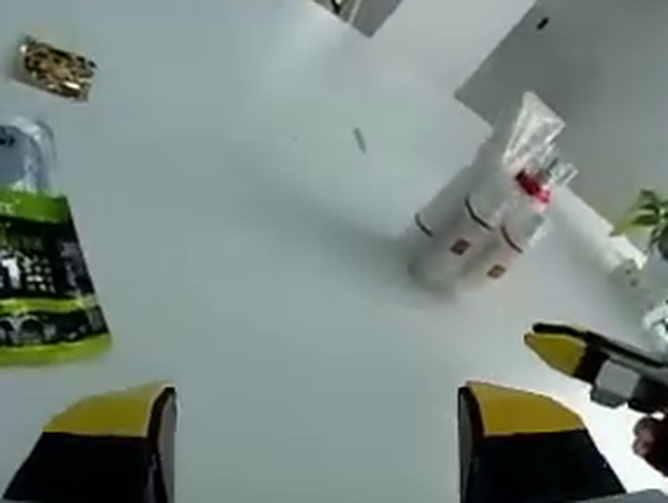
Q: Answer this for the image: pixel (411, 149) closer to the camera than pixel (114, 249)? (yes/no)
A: no
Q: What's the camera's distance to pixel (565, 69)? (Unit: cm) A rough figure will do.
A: 297 cm
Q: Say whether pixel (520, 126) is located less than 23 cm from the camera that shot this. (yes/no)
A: no
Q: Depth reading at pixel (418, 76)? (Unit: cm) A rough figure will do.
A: 111 cm
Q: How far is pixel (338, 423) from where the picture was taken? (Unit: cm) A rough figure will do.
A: 28 cm
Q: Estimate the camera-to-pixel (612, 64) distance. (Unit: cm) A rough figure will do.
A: 268 cm
